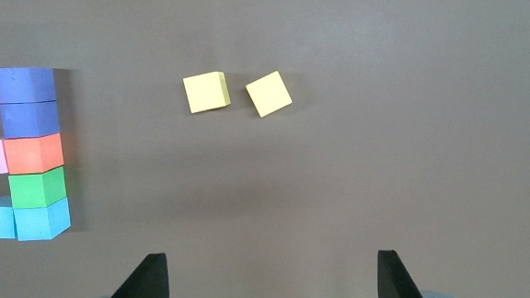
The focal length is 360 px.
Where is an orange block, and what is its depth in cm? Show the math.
Pixel: (29, 154)
Endpoints: (32, 138), (36, 172)
Size in pixels = √((36 − 32)² + (172 − 138)²) = 34 px
True size ≈ 6.1 cm
Depth = focal length × true size ÷ size in pixels = 360 × 6.1 ÷ 34 = 64.6 cm
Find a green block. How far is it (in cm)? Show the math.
Pixel: (38, 190)
Endpoints: (35, 174), (41, 207)
Size in pixels = √((41 − 35)² + (207 − 174)²) = 34 px
True size ≈ 6.2 cm
Depth = focal length × true size ÷ size in pixels = 360 × 6.2 ÷ 34 = 65.6 cm
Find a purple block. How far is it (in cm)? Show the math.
Pixel: (35, 120)
Endpoints: (29, 103), (30, 136)
Size in pixels = √((30 − 29)² + (136 − 103)²) = 33 px
True size ≈ 5.8 cm
Depth = focal length × true size ÷ size in pixels = 360 × 5.8 ÷ 33 = 63.3 cm
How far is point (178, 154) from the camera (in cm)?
68.5
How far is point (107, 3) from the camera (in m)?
0.646
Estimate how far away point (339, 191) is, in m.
0.701
